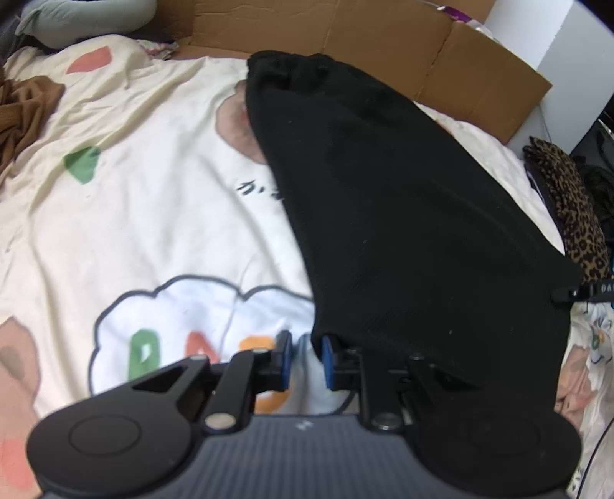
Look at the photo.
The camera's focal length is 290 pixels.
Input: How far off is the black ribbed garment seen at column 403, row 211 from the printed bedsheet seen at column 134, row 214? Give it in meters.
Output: ~0.211 m
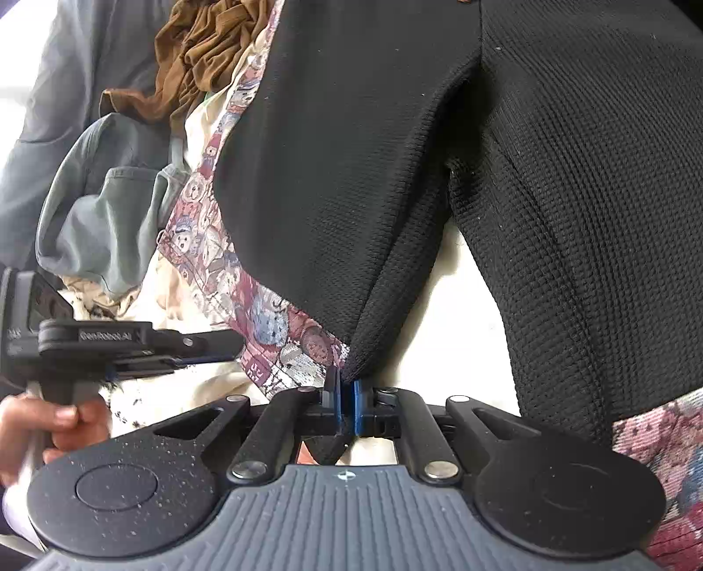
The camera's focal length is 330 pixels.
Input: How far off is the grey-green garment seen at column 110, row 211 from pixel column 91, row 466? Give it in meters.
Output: ~0.483 m
